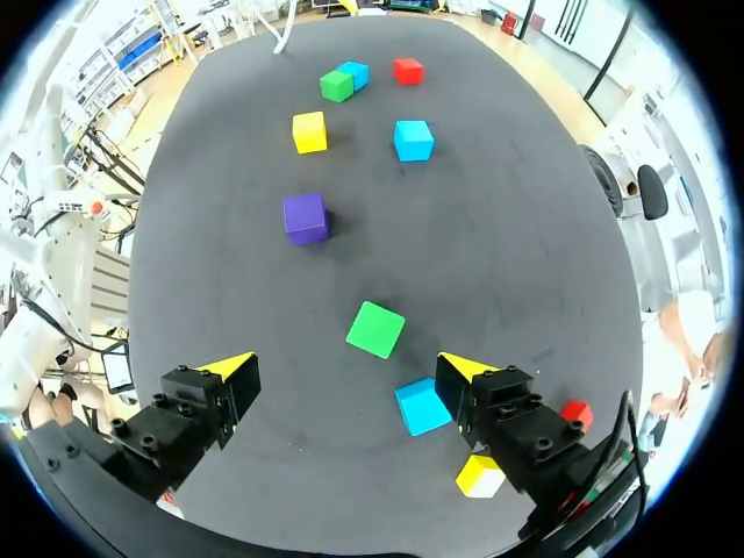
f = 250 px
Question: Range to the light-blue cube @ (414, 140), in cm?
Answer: Somewhere near 19.7 centimetres.

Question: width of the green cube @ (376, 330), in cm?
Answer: Approximately 2.9 centimetres.

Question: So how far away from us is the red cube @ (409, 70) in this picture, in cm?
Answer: Roughly 23.9 centimetres from the viewpoint.

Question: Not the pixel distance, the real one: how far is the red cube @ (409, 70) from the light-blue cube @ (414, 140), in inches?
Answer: Best guess: 6.0 inches.

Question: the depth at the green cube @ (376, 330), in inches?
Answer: Approximately 6.1 inches.

